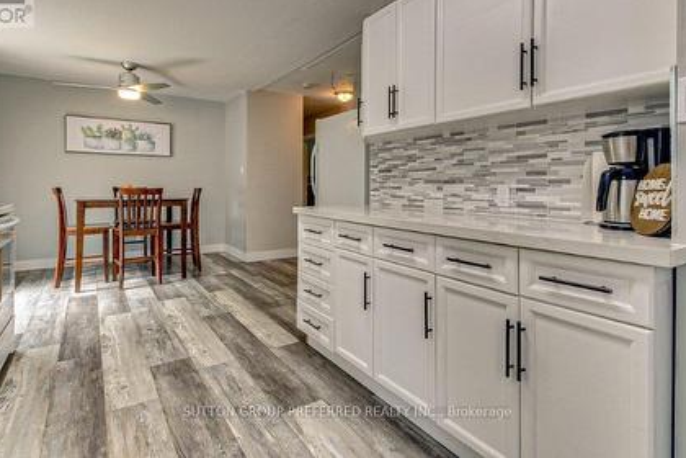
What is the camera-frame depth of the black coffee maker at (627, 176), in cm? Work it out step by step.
Edges: (630, 129), (630, 229)
Real size across the view ≈ 34.6 cm
Size in the image = 229 - 129 = 100 px
Focal length ≈ 380 px
Distance = focal length × real size / size in the image = 380 × 34.6 / 100 = 131.5 cm
